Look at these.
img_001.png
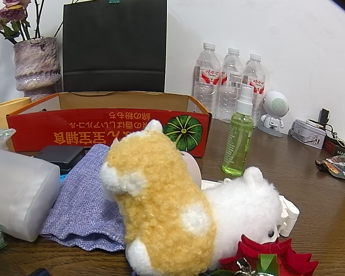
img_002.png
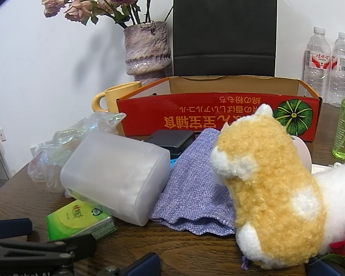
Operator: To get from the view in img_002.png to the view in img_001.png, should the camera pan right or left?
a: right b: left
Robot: a
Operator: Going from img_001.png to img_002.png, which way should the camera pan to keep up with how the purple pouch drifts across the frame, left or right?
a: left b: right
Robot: b
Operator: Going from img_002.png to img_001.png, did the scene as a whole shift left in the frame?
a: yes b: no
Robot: a
